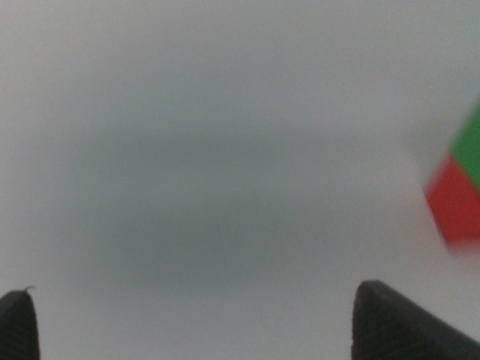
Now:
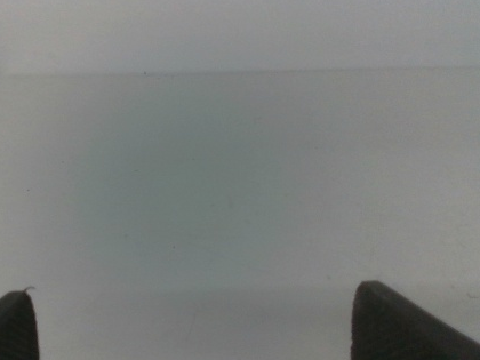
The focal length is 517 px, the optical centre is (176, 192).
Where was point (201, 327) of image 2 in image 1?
[110, 270]
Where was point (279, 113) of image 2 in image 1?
[194, 46]
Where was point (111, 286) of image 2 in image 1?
[33, 233]
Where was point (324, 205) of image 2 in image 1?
[222, 151]
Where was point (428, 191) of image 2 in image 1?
[312, 138]
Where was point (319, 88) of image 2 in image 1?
[235, 16]
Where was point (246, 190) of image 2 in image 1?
[156, 134]
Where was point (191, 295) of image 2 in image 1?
[102, 241]
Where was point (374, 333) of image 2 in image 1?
on the gripper
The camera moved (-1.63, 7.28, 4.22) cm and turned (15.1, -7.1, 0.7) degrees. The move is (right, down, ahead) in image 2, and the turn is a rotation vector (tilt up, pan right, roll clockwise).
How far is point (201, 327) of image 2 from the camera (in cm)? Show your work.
In image 1: (110, 270)
Lens distortion: small
Corrected for the turn = (110, 270) rotated by (-15.1, 7.1, -0.7) degrees = (174, 418)
Disparity in y = 418 - 327 = 91 px
Pixels from centre = 418 - 192 = 226 px
Depth = (focal length · move down - pixels from centre · move ahead) / disparity = (517 · 7.28 - 226 · 4.22) / 91 = (3763.76 - 953.72) / 91 = 2810.04 / 91 = 30.9 cm
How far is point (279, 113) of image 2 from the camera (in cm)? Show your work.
In image 1: (194, 46)
Lens distortion: small
Corrected for the turn = (194, 46) rotated by (-15.1, 7.1, -0.7) degrees = (256, 185)
Disparity in y = 185 - 113 = 72 px
Pixels from centre = 185 - 192 = -7 px
Depth = (focal length · move down - pixels from centre · move ahead) / disparity = (517 · 7.28 - (-7) · 4.22) / 72 = (3763.76 - (-29.54)) / 72 = 3793.3 / 72 = 52.7 cm
